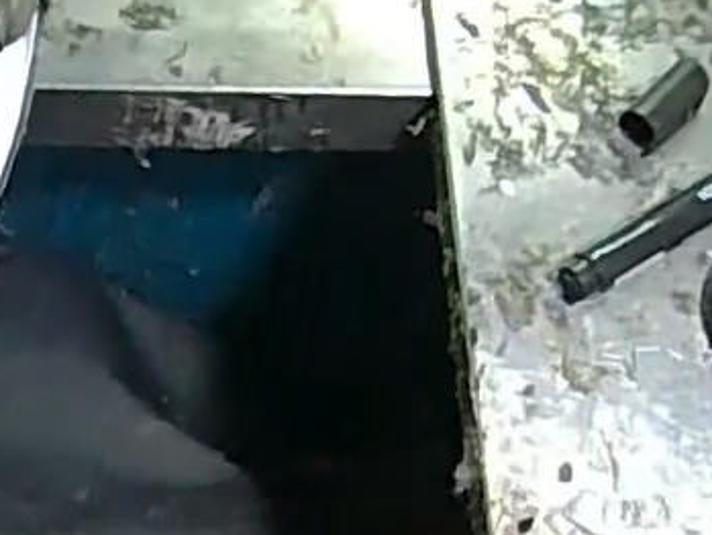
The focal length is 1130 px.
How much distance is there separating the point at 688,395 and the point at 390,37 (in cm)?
17.8

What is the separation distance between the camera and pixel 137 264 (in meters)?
0.591

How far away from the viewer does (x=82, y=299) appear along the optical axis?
23.70 inches

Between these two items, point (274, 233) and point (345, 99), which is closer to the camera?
point (345, 99)

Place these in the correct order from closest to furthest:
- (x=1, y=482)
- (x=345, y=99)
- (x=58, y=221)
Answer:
(x=345, y=99) < (x=1, y=482) < (x=58, y=221)

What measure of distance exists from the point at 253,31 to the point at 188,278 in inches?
7.32

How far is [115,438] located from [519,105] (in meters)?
0.259

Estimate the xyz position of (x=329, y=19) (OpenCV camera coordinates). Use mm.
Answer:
(-11, -100, 456)

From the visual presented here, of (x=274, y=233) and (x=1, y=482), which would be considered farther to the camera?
(x=274, y=233)

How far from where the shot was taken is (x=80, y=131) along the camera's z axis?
1.462ft

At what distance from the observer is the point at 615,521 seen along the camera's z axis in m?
0.369

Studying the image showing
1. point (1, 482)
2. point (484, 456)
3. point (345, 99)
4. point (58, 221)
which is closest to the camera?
point (484, 456)

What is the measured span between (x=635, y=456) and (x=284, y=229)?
0.819 ft

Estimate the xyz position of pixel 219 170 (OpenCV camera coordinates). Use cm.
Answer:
(-6.8, -4.8, 55.6)

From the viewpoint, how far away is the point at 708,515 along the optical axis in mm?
375

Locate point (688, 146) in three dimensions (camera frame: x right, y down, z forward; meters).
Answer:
(0.124, -0.046, 0.432)

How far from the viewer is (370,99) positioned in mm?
443

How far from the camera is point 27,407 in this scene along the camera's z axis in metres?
0.533

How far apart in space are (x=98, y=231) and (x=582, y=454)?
301 millimetres

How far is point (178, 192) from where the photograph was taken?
566 millimetres

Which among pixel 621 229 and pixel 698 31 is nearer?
pixel 621 229

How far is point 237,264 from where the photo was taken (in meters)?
0.591

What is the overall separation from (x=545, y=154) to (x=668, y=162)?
0.147 ft
